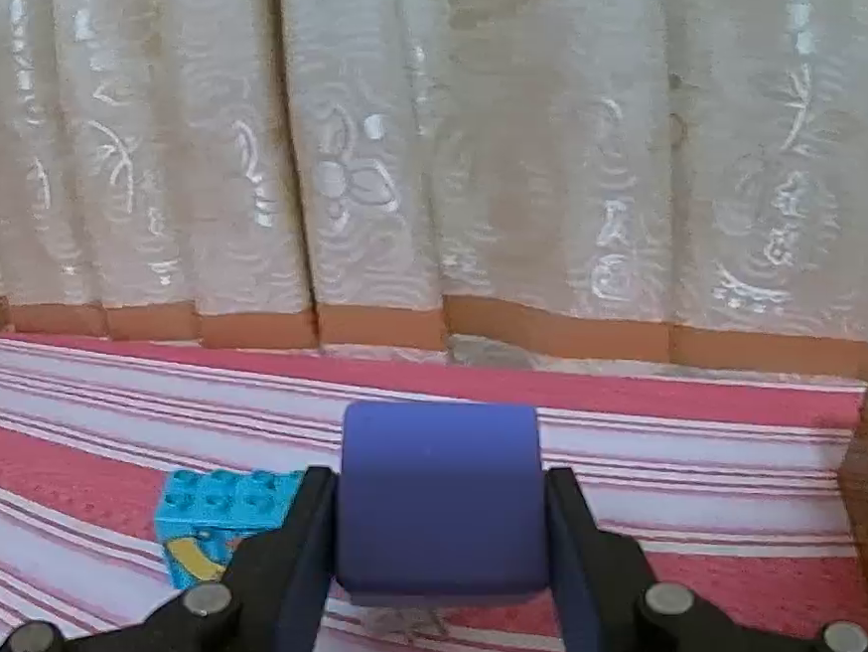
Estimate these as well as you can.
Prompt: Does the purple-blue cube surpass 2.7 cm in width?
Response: yes

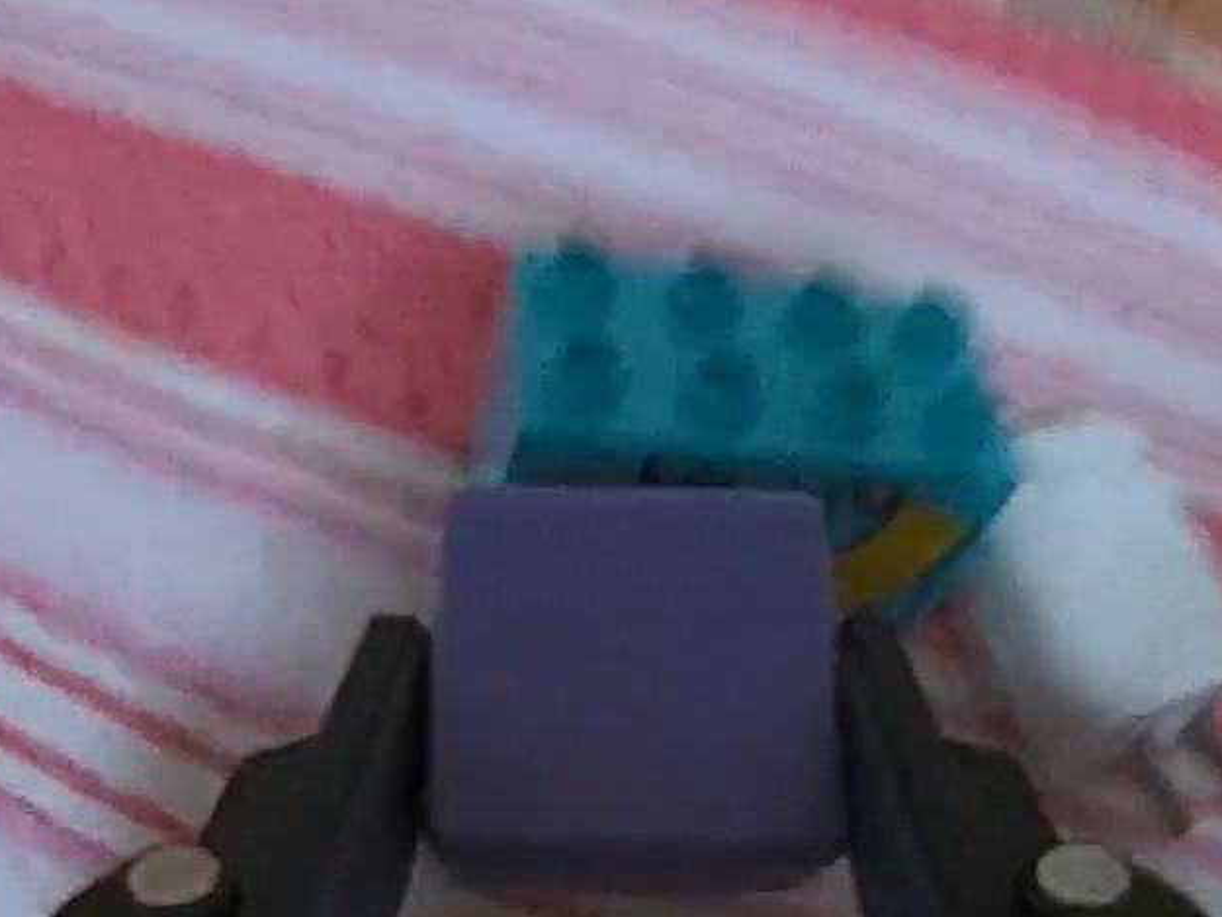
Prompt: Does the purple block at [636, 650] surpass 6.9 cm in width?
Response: no

